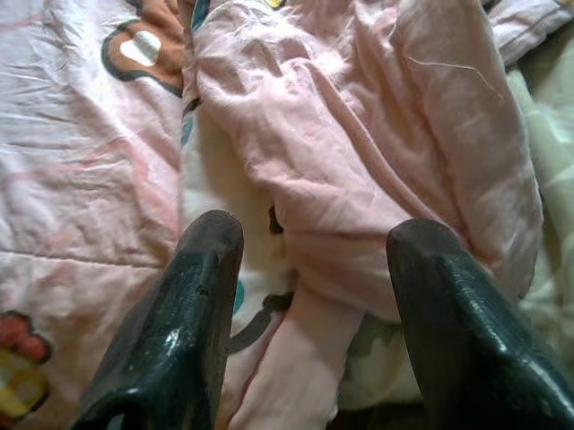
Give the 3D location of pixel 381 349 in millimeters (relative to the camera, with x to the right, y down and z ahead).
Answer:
(61, 87, 235)

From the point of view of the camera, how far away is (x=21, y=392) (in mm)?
254

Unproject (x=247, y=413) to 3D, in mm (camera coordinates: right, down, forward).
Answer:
(-21, 103, 188)

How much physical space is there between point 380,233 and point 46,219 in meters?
0.240

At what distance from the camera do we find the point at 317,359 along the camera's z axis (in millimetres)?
201

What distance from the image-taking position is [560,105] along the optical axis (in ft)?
0.916

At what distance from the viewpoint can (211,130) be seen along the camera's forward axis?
23.7 cm

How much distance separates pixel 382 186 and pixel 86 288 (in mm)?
204

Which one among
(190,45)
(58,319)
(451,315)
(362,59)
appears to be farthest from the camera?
(190,45)

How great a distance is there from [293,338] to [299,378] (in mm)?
22

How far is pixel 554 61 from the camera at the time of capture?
0.964ft

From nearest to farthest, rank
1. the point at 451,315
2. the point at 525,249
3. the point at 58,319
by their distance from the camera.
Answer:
the point at 451,315 < the point at 525,249 < the point at 58,319

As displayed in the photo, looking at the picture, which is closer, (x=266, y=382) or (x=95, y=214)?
(x=266, y=382)

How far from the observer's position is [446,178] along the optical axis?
0.185 m

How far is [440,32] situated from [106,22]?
32.4 centimetres

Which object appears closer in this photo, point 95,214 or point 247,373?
point 247,373

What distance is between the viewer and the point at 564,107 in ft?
0.913

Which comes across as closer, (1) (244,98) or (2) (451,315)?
(2) (451,315)

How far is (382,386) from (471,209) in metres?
0.136

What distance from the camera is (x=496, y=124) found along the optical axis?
0.171 m

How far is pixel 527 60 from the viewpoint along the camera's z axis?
0.296 meters

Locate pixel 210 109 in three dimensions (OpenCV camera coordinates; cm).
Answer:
(-4.8, -6.6, 21.7)

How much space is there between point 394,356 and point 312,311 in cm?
7.6
